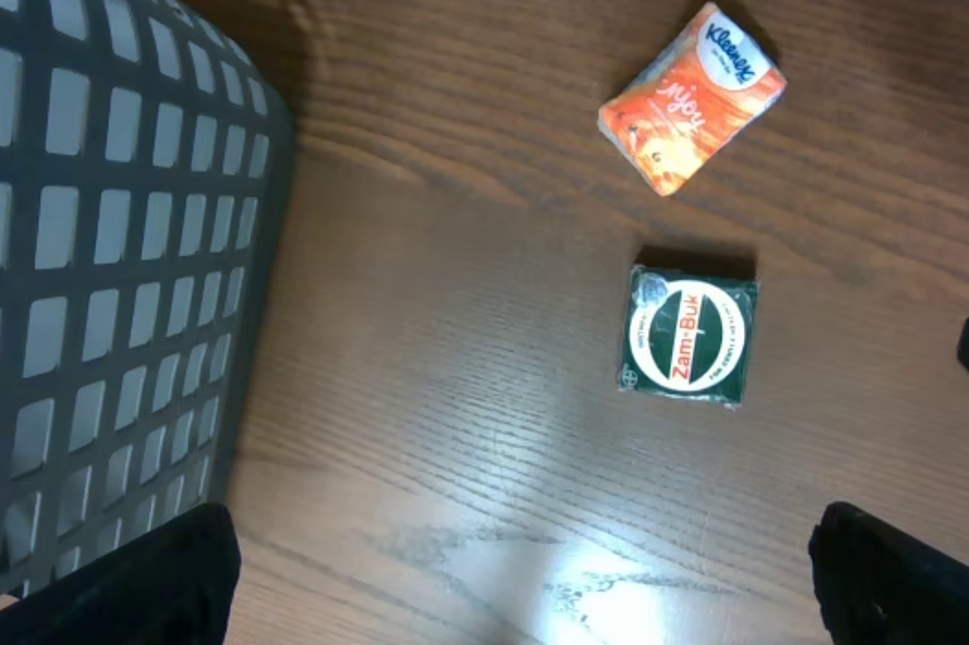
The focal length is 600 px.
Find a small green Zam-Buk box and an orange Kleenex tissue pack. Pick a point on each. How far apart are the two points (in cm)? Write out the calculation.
Small green Zam-Buk box: pixel (691, 310), depth ≈ 29.4 cm
Orange Kleenex tissue pack: pixel (712, 83), depth ≈ 27.1 cm
Gap across the image ≈ 10.2 cm
Depth gap = 29.4 - 27.1 = 2.3 cm
Total distance = √(gap across the image² + depth gap²) = √(10.2² + 2.3²) = 10.5 cm
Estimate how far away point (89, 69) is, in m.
0.18
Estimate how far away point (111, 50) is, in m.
0.19
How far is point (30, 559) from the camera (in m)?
0.21
